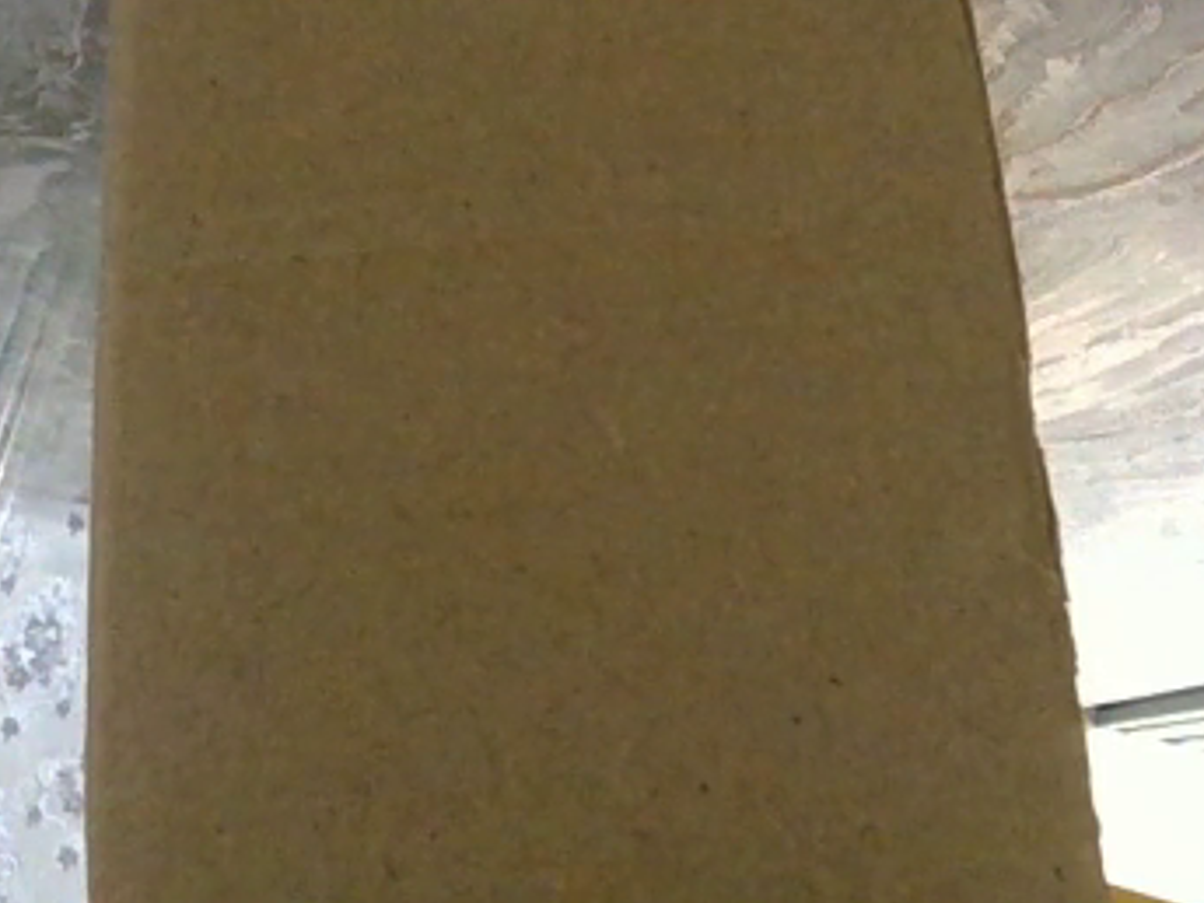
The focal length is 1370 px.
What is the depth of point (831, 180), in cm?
7.6
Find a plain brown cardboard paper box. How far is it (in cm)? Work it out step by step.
Position in the image: (600, 880)
Edges: (99, 421), (1027, 421)
Apparent span = 1027 - 99 = 928 px
Actual span ≈ 5.0 cm
Distance from the camera = focal length * actual span / apparent span = 1370 * 5.0 / 928 = 7.4 cm
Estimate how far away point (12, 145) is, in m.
0.314
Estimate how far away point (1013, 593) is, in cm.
7.0
